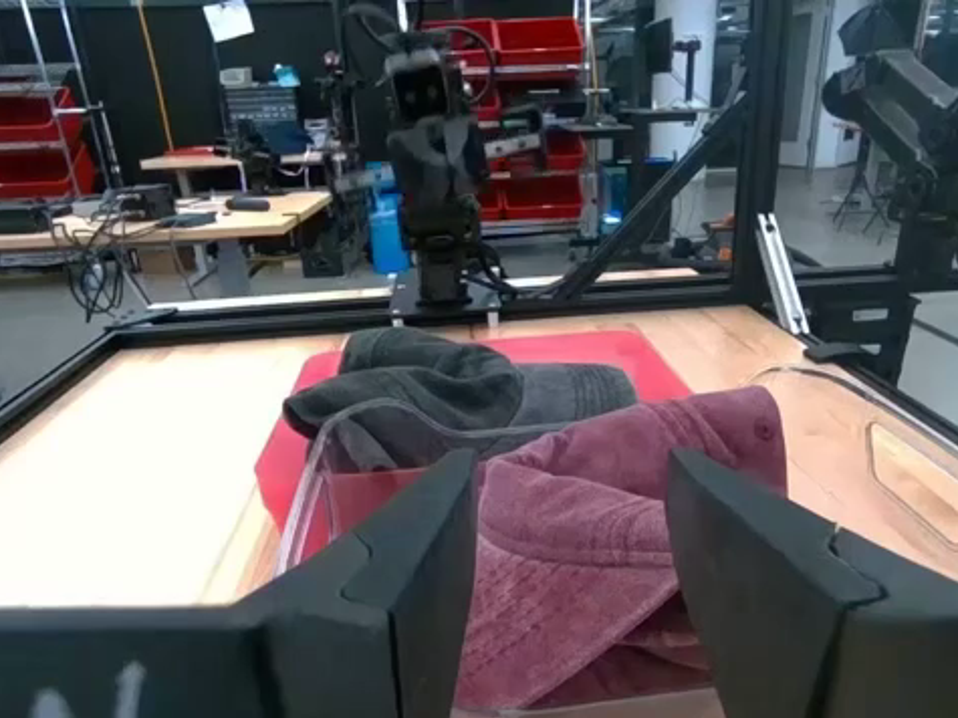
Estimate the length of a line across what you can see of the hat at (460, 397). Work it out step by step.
Actual size ≈ 20.2 cm
Opposite edges: (291, 397), (634, 397)
Apparent size = 634 - 291 = 343 px
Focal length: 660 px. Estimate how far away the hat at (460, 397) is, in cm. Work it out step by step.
Distance from the camera = focal length × actual size / apparent size = 660 × 20.2 / 343 = 38.9 cm
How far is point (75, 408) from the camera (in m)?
0.587
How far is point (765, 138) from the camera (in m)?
0.716
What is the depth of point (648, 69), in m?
3.495
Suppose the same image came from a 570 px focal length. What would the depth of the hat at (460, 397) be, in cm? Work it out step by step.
Distance from the camera = focal length × actual size / apparent size = 570 × 20.2 / 343 = 33.6 cm
